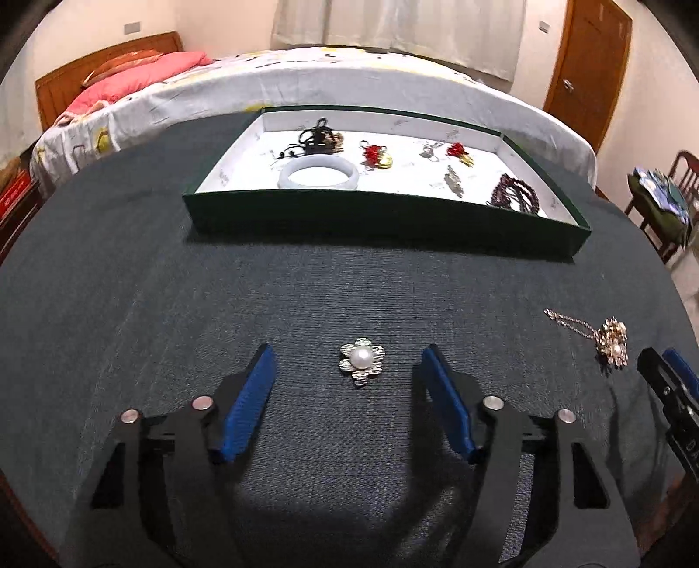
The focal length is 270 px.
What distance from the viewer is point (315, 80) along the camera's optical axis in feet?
1.391

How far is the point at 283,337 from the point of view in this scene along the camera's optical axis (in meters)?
0.130

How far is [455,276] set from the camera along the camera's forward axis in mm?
163

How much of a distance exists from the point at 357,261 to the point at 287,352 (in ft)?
0.232

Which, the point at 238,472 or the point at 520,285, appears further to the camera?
the point at 520,285

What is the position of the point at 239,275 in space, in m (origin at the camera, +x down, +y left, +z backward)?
(-0.004, 0.066, -0.152)

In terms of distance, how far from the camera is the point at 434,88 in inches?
16.29

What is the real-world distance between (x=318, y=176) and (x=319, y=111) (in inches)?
5.16

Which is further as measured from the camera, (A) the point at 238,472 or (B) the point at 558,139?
(B) the point at 558,139

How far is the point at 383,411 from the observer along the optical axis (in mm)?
110

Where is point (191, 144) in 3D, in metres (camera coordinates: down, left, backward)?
(-0.187, 0.216, -0.286)

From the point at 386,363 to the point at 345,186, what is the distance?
141mm

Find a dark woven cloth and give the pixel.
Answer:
(350, 280)

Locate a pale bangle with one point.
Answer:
(319,176)

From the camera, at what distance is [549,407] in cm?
10.8

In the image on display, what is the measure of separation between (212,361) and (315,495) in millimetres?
80

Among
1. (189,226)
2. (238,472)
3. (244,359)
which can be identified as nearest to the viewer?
(238,472)

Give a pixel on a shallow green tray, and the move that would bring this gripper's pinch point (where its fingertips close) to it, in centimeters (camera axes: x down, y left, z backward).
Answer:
(385, 214), offset (-7.7, -2.2, -3.1)

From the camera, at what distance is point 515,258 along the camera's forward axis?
179mm

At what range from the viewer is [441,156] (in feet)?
0.907

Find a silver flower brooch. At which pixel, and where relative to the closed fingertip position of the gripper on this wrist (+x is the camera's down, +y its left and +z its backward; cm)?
(361, 361), offset (0.1, -0.6, 1.2)
